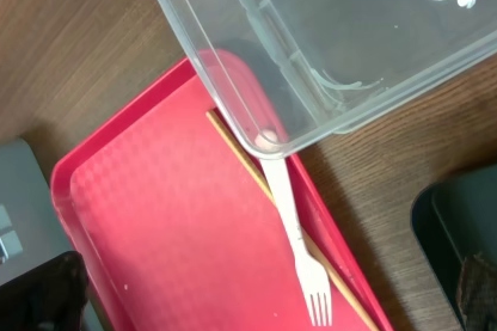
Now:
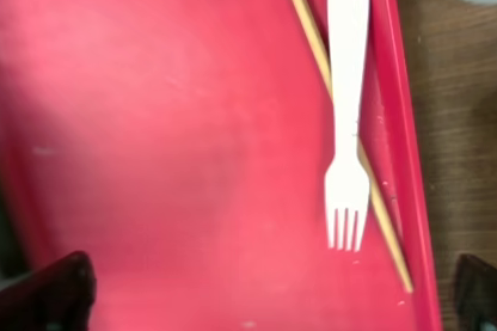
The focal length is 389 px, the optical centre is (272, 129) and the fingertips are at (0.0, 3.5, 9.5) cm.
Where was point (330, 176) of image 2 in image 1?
[298, 271]
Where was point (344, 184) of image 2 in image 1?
[309, 274]
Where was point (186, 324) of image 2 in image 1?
out of view
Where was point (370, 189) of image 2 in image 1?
[328, 274]
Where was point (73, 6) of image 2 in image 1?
[122, 187]
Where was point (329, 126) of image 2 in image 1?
[285, 235]
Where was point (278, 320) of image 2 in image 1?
out of view
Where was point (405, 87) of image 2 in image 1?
[319, 199]
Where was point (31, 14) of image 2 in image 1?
[101, 197]
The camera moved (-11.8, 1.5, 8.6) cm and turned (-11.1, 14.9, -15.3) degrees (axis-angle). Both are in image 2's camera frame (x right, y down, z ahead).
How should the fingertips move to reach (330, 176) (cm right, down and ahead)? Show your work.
In image 1: (298, 271)
Lens distortion: small
Without the rotation = (298, 271) rotated by (11.1, -14.9, 15.3) degrees = (170, 182)
Shift in x = 170 − 330 = -160 px
Pixels from centre = 170 − 272 = -102 px
Depth = (focal length × move right − pixels from centre × move ahead) / shift = (389 × (-11.8) − (-102) × 8.6) / (-160) = (-4590.2 − (-877.2)) / (-160) = -3713 / (-160) = 23.2 cm
Right of the camera = (x − centre x) × depth / focal length = (330 − 272) × 23.2 / 389 = 3.5 cm
Down from the camera = (y − centre y) × depth / focal length = (176 − 129) × 23.2 / 389 = 2.8 cm
Offset = (right, down, depth) − fingertips = (3.5, 2.8, 23.2) − (0.0, 3.5, 9.5) = (3.5, -0.7, 13.7) cm
If I closed now, would that point be between the fingertips? no
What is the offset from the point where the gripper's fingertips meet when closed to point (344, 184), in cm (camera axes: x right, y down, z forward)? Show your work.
In image 1: (309, 274)
Lens distortion: small
Without the rotation = (309, 274) rotated by (11.1, -14.9, 15.3) degrees = (180, 187)
Shift in x = 180 − 344 = -164 px
Pixels from centre = 180 − 272 = -92 px
Depth = (focal length × move right − pixels from centre × move ahead) / shift = (389 × (-11.8) − (-92) × 8.6) / (-164) = (-4590.2 − (-791.2)) / (-164) = -3799 / (-164) = 23.2 cm
Right of the camera = (x − centre x) × depth / focal length = (344 − 272) × 23.2 / 389 = 4.3 cm
Down from the camera = (y − centre y) × depth / focal length = (184 − 129) × 23.2 / 389 = 3.3 cm
Offset = (right, down, depth) − fingertips = (4.3, 3.3, 23.2) − (0.0, 3.5, 9.5) = (4.3, -0.2, 13.7) cm
If I closed now, would that point be between the fingertips? no
